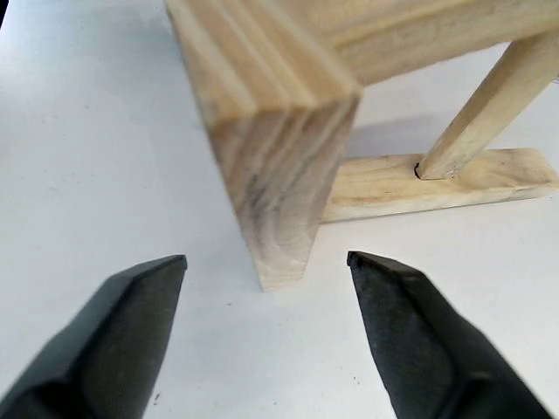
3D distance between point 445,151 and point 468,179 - 0.037 meters
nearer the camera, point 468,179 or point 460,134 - point 460,134
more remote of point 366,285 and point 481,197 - point 481,197
